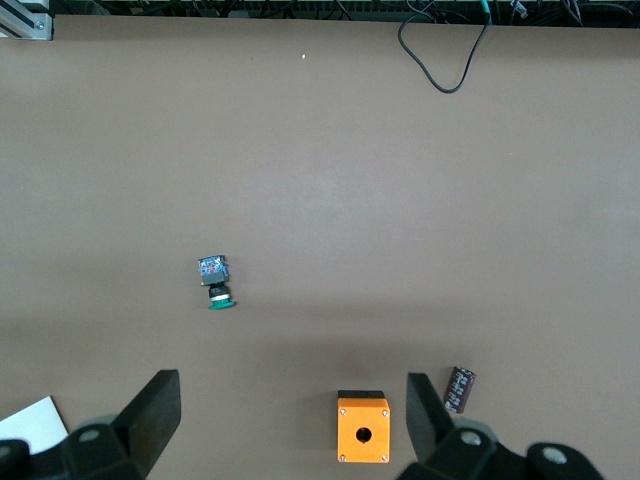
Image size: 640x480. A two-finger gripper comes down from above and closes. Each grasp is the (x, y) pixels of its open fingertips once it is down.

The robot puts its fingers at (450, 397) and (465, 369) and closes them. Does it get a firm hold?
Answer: No

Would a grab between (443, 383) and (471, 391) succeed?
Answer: Yes

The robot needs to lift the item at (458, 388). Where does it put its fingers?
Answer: [[438, 385], [472, 400]]

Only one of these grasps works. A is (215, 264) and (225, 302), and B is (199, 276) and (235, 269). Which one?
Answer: B

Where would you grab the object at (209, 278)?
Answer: [[202, 290], [238, 276]]

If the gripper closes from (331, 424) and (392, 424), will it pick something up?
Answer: Yes

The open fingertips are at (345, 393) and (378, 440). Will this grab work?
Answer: No

